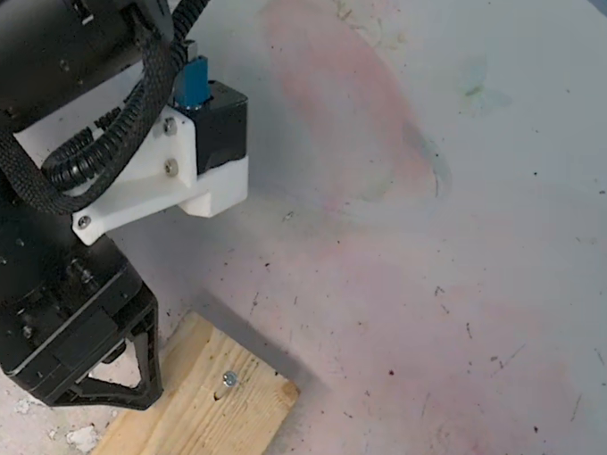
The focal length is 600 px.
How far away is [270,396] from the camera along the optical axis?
0.343m

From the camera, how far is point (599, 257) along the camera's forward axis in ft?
1.605

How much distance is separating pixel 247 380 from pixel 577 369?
229mm

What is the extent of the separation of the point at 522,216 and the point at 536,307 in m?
0.061

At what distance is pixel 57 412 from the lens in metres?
0.336

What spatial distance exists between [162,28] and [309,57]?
0.314 m

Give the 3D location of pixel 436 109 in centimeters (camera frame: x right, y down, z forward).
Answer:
(8.5, -7.2, 50.1)

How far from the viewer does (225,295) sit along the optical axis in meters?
0.399

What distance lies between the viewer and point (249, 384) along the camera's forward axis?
13.45 inches

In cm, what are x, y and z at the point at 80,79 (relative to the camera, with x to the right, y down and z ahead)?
(-6.5, -4.1, 17.8)

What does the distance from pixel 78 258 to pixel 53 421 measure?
0.484ft

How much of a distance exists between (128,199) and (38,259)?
42 mm

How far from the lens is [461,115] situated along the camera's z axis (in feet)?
1.653

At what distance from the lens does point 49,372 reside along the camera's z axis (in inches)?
9.17

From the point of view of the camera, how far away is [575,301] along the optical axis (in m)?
0.470

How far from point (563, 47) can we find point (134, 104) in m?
0.425

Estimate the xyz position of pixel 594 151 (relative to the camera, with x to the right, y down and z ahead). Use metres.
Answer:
(0.191, -0.042, 0.521)

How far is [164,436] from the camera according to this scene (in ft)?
1.032
